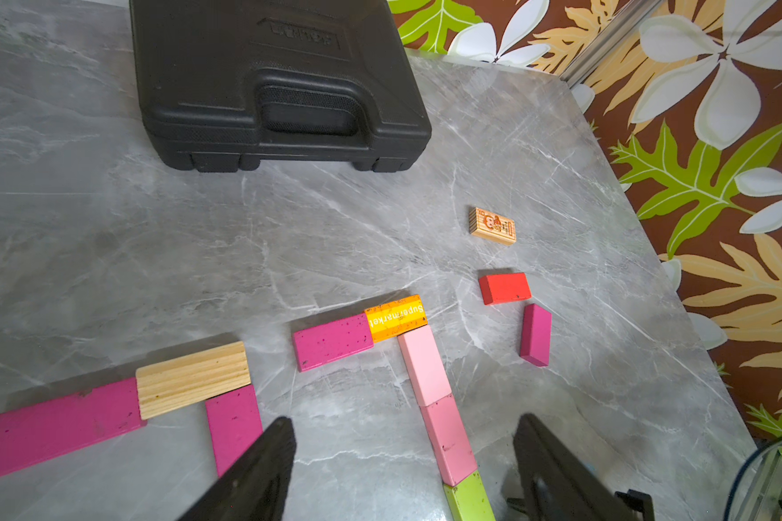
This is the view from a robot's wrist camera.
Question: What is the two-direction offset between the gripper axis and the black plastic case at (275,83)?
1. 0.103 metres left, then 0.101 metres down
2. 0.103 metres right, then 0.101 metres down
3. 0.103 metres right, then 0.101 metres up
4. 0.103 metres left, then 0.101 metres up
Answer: 4.

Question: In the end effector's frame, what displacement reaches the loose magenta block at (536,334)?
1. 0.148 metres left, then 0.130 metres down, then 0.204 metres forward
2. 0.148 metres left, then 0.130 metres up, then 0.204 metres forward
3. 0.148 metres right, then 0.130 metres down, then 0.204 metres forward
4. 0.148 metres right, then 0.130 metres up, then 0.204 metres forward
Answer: 3.

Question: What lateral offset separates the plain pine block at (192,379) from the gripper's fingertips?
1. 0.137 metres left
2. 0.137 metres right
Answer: 1.

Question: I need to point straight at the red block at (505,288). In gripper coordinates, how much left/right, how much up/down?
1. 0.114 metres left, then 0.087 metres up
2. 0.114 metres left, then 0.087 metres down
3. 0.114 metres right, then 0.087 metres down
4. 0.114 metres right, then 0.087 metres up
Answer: 3.

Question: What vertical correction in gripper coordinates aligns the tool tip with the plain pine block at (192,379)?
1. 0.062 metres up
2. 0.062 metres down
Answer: 2.

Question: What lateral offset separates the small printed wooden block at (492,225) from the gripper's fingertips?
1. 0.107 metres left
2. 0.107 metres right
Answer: 2.

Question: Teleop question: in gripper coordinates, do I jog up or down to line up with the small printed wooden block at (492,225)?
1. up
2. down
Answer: 2.

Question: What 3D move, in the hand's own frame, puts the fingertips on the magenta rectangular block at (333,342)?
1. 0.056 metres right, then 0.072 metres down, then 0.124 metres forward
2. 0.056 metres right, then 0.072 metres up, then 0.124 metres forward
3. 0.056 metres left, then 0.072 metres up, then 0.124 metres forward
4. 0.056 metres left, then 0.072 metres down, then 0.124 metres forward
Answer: 4.

